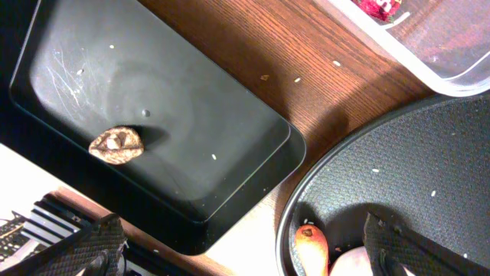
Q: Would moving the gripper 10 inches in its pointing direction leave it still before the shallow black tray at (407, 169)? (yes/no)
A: no
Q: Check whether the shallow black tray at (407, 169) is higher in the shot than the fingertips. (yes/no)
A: yes
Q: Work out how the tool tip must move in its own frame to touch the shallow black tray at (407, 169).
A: right by 6.4 inches, down by 2.5 inches, forward by 5.4 inches
